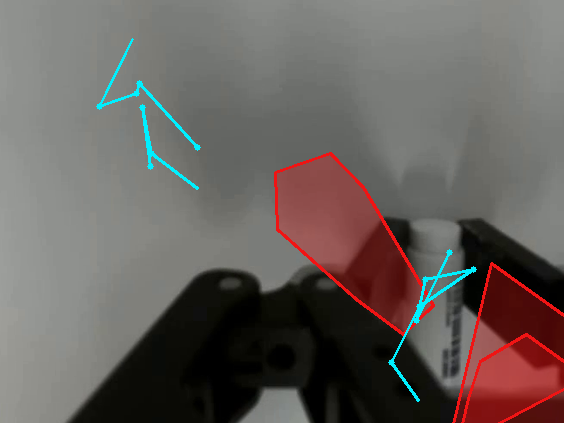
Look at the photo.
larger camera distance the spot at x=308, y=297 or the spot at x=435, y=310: The spot at x=435, y=310
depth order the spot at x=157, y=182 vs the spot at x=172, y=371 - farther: The spot at x=157, y=182
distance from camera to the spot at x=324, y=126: 163mm
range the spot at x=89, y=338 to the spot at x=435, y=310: 94mm
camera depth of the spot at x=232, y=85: 161mm
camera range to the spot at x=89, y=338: 178mm
